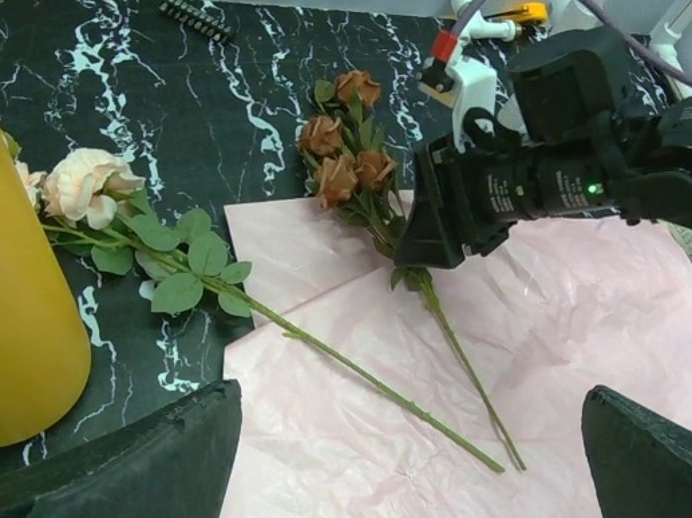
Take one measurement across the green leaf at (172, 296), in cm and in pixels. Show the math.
True span ≈ 4.2 cm
Edge pixels: (152, 307), (201, 282)
Apparent span = sqrt((201 - 152)^2 + (307 - 282)^2) = 55 px
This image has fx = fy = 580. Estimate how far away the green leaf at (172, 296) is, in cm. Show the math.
Distance from the camera = focal length * true span / apparent span = 580 * 4.2 / 55 = 44.3 cm
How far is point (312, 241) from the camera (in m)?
0.554
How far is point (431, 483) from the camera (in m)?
0.499
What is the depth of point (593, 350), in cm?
63.0
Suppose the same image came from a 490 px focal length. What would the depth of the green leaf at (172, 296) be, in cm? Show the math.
Distance from the camera = focal length * true span / apparent span = 490 * 4.2 / 55 = 37.4 cm
